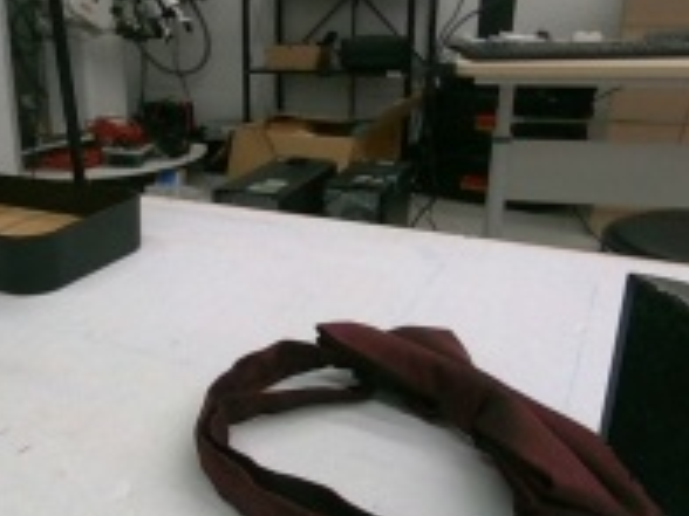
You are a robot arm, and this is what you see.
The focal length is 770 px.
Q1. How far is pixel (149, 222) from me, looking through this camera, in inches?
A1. 18.3 inches

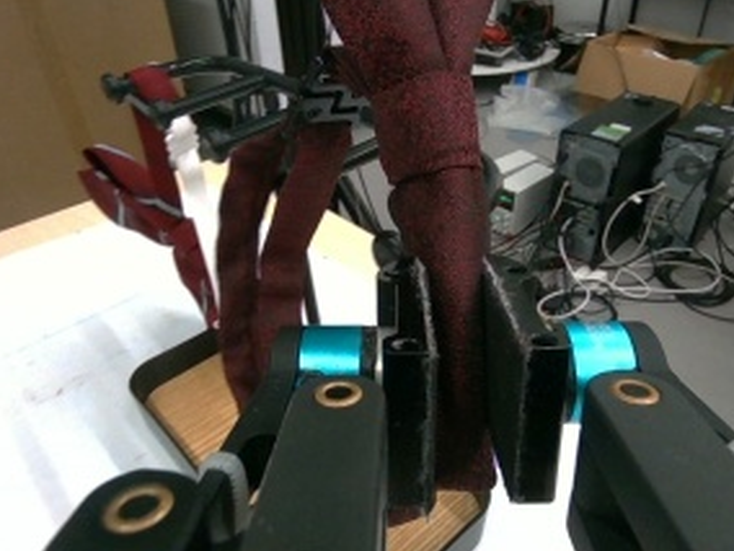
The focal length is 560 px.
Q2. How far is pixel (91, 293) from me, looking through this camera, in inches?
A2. 17.3 inches

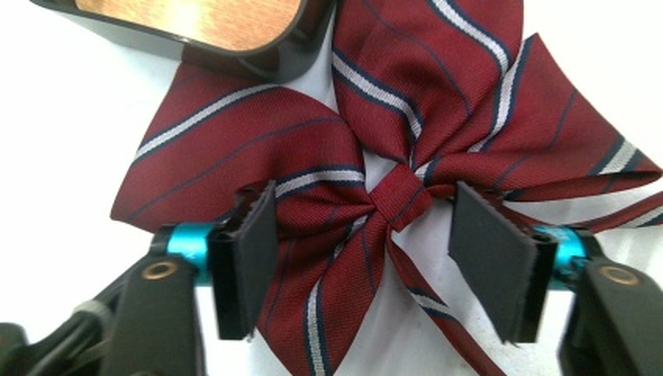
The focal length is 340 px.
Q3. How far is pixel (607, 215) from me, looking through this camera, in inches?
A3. 4.3 inches

